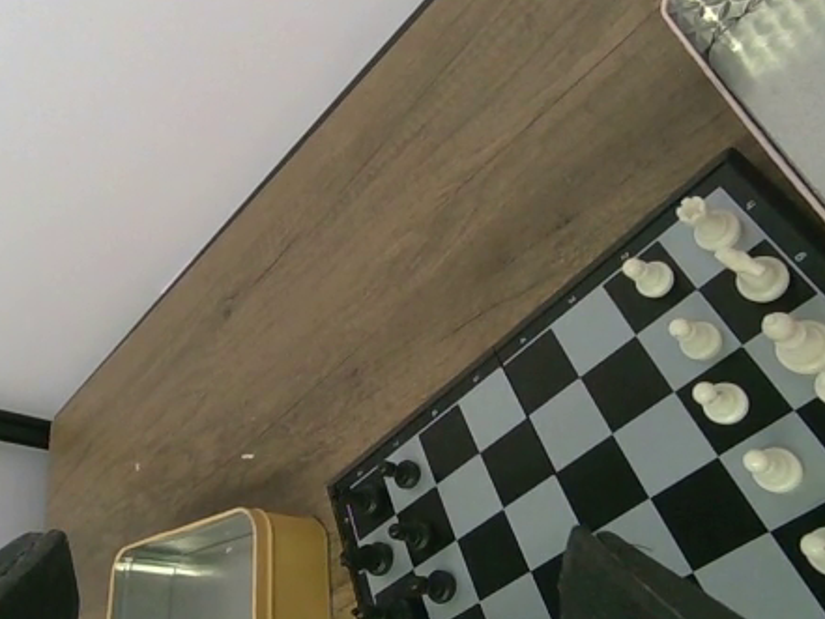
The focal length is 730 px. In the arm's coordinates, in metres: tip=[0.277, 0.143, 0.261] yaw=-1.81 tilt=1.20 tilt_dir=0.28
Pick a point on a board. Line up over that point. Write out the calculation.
Board: at (577, 427)
Spot straight below the gripper: right of the picture
Offset right in the picture ≈ -0.094 m
Offset up in the picture ≈ 0.101 m
Picture right, in the arm's axes = (cos(yaw), sin(yaw)) = (cos(-1.81), sin(-1.81)) = (-0.237, -0.972)
Picture up, in the arm's axes = (-sin(yaw), cos(yaw)) = (0.972, -0.237)
Move = offset right * picture right + offset up * picture up = -0.094 * (-0.237, -0.972) + 0.101 * (0.972, -0.237) = (0.120, 0.067) m
New position = tip + move = (0.277, 0.143) + (0.120, 0.067) = (0.397, 0.210) m
Length of the move = sqrt(0.120^2 + 0.067^2) = 0.137 m
Lined up to begin with (within 0.02 m)? 0.137 >= 0.02, so no
